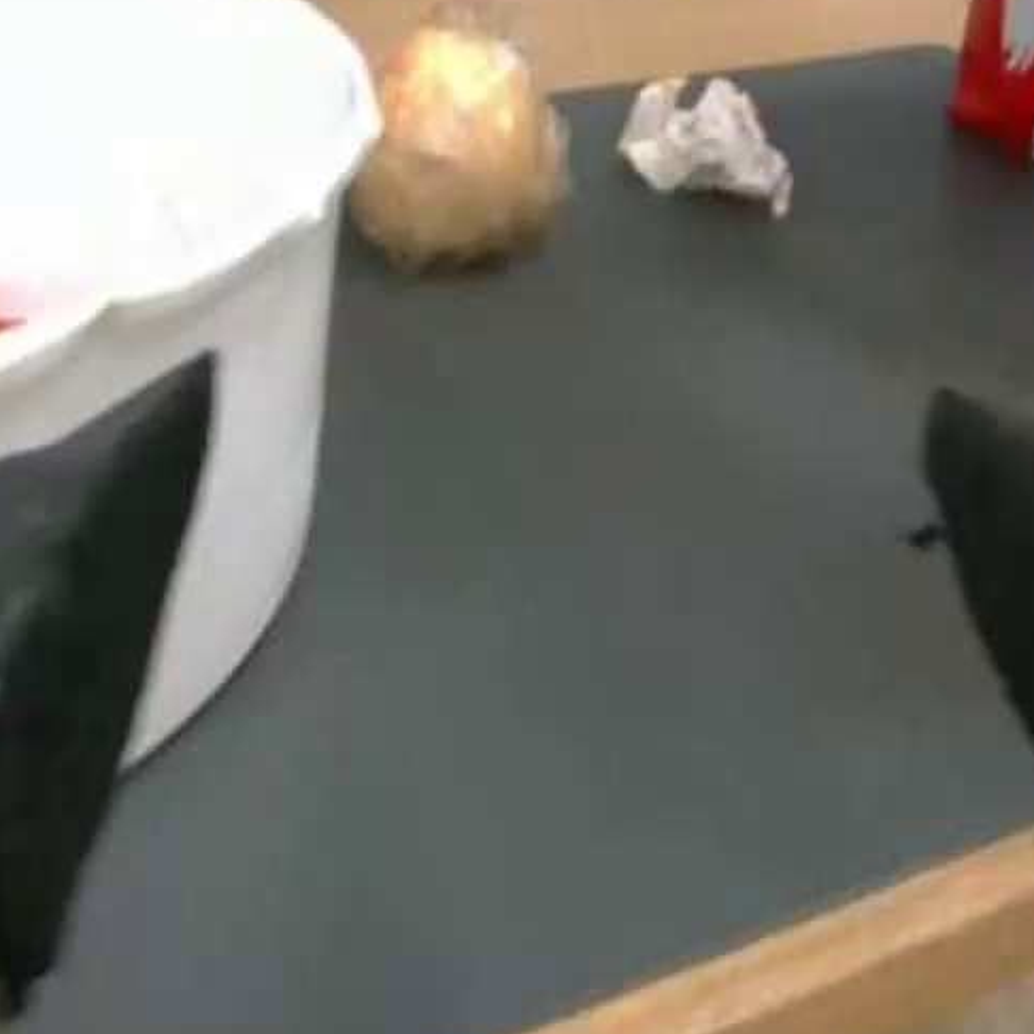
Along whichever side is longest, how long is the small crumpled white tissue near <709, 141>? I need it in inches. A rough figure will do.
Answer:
Estimated 3 inches.
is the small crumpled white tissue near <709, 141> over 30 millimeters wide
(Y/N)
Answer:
Y
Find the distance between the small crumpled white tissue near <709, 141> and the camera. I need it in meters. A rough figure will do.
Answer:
0.43 meters from the camera.
